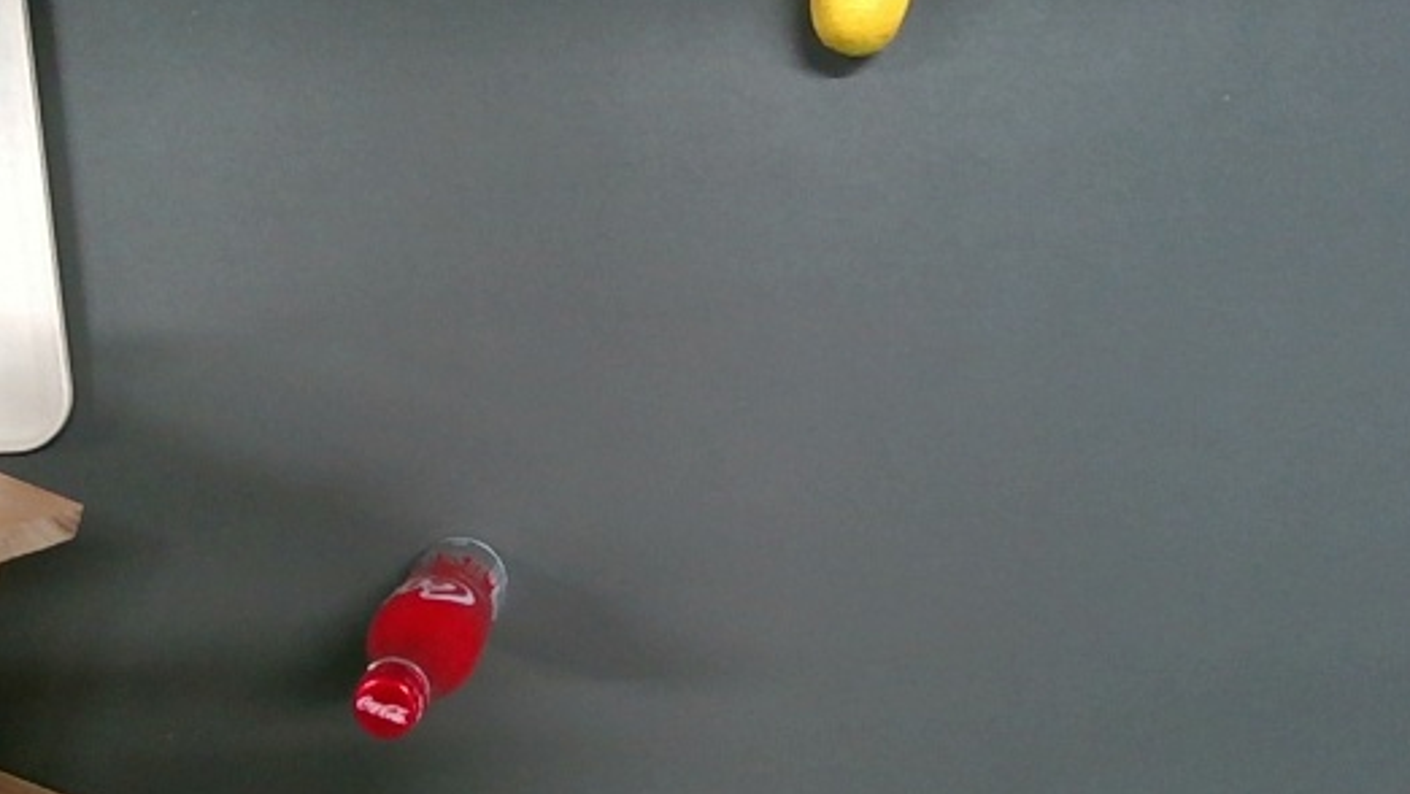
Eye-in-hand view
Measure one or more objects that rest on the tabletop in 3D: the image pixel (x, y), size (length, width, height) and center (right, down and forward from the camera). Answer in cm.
- red soda bottle: [433, 630]; [4.5, 4.1, 19.7]; [-12.3, 9.9, 48.0] cm

